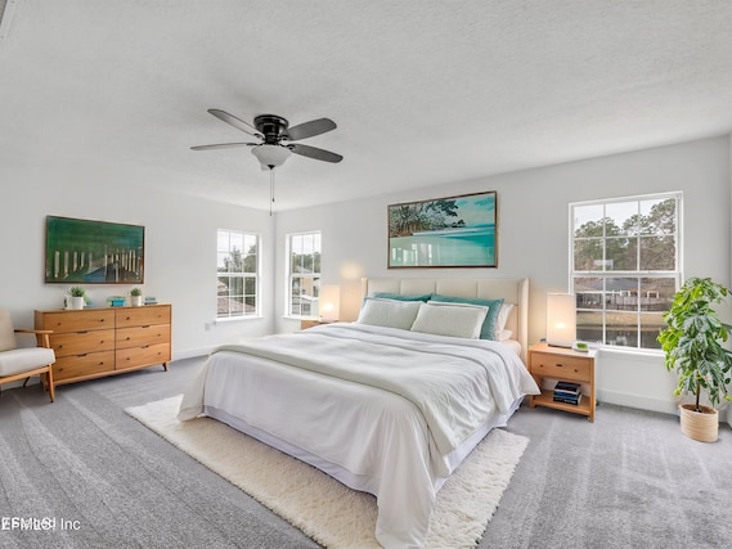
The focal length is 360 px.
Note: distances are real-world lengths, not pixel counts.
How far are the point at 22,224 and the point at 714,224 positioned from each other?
23.2 ft

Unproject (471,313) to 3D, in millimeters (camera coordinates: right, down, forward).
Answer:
(1089, 402, 3851)

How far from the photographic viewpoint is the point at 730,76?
238cm

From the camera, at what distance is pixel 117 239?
15.5ft

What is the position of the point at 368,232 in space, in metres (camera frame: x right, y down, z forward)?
(0.03, -0.66, 5.65)

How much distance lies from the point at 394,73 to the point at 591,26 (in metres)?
1.04

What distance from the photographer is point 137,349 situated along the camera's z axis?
4552 mm

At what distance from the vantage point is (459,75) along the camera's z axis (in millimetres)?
2307

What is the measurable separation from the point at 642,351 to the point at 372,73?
12.0ft

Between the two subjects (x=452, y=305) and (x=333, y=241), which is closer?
(x=452, y=305)

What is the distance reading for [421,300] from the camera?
460cm

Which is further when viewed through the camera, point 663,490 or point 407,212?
point 407,212

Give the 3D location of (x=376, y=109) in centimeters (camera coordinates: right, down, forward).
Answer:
(7, -125, 277)

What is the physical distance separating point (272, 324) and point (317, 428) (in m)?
4.76

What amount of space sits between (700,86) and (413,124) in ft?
6.18

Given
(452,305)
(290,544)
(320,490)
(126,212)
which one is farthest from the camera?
(126,212)

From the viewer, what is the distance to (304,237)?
6615 mm

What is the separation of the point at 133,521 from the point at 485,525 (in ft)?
6.13

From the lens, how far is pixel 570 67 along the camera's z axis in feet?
7.35

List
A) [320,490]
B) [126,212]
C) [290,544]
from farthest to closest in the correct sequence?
[126,212], [320,490], [290,544]

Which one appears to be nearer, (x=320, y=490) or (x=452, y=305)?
(x=320, y=490)

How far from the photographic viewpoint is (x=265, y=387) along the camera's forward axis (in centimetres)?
269

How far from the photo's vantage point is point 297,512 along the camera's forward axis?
201cm
